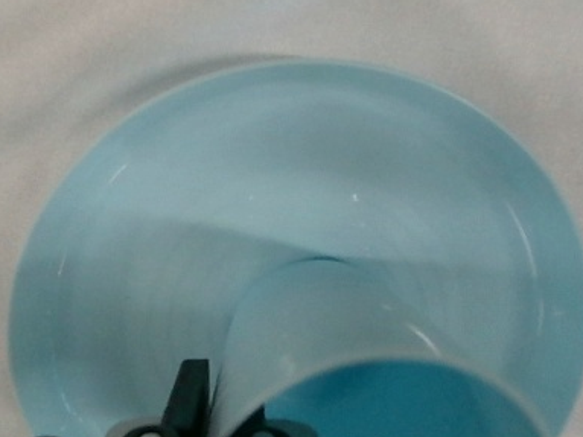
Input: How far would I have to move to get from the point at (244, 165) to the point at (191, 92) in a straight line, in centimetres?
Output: around 2.8 centimetres
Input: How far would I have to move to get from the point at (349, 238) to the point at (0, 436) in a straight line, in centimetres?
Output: around 14.8 centimetres
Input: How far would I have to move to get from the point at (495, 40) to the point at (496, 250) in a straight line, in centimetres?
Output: around 6.9 centimetres
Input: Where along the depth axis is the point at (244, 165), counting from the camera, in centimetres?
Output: around 18.7 centimetres
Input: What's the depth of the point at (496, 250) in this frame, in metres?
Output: around 0.203 metres
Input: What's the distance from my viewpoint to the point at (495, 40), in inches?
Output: around 7.3 inches
